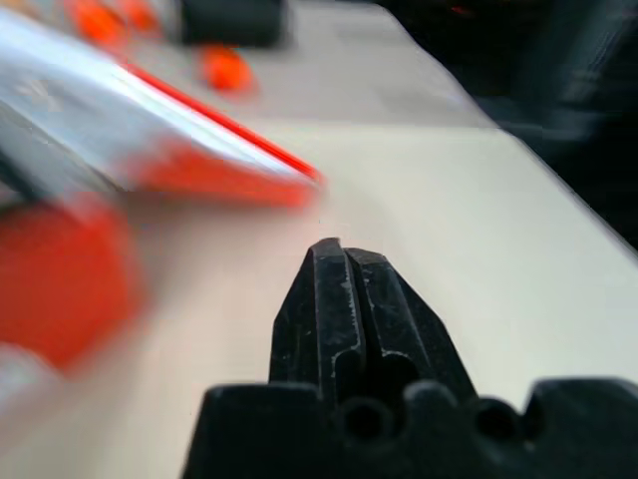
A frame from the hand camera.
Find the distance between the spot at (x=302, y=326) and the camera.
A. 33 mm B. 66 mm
B
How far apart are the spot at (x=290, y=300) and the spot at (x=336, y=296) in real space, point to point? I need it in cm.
1.0 cm
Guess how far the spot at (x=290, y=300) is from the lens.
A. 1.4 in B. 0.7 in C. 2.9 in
C
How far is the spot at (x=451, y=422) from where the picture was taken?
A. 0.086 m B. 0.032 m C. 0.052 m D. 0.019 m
C
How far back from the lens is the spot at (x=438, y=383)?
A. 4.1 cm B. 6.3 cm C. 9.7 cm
B
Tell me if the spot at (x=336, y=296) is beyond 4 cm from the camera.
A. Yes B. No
A
